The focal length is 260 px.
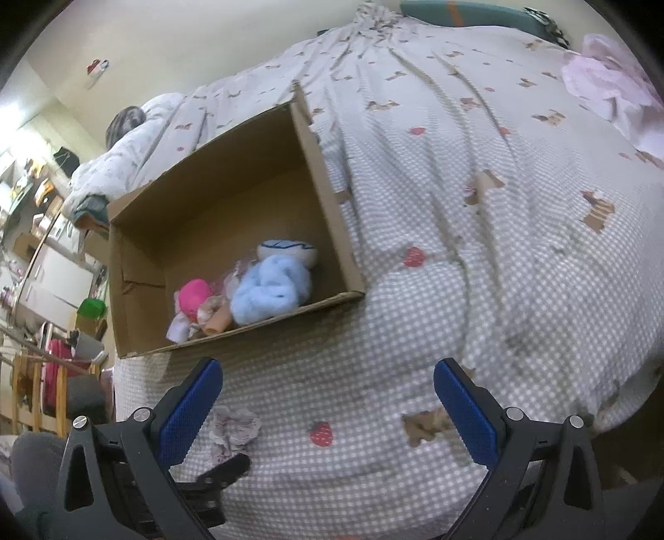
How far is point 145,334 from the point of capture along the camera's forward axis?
26.5 cm

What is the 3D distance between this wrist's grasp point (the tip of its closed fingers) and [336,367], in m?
0.085

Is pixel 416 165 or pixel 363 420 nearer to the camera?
pixel 363 420

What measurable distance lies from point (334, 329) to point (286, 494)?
0.158 metres

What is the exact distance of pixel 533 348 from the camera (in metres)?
0.148

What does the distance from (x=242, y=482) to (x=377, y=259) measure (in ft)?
0.847

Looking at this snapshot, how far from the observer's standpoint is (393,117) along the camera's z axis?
0.328 metres

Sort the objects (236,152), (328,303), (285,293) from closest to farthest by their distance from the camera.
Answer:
(328,303), (285,293), (236,152)

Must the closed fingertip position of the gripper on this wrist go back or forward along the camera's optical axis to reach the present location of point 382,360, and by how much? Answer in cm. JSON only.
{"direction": "forward", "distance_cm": 6.5}

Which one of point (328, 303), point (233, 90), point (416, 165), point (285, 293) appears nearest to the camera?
point (328, 303)

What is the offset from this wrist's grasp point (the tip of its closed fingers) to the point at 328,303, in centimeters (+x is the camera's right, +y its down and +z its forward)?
(-0.2, -2.7, 3.7)

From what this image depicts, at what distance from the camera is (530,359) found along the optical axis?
14.7 centimetres

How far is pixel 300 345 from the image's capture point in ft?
0.738

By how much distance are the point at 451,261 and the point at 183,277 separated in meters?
0.336

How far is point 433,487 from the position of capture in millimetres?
138

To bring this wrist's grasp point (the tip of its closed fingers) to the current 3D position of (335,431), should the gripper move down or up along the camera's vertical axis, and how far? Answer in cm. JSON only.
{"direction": "down", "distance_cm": 8.3}

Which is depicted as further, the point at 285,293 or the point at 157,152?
the point at 157,152

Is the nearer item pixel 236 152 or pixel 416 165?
pixel 236 152

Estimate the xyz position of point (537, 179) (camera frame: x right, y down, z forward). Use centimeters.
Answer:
(23.3, -12.2, 19.6)

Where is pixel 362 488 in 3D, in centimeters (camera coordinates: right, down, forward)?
(2.6, 15.9, 15.5)

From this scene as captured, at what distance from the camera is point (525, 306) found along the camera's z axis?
15.3 centimetres

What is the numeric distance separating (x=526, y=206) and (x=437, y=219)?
9.9 centimetres

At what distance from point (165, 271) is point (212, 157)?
7.85 inches

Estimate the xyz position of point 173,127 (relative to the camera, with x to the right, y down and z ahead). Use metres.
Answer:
(-0.560, -0.575, 0.652)

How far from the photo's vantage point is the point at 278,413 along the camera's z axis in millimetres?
215

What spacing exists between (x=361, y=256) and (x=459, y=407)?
19.1 centimetres

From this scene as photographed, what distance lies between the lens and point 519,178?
0.198 metres
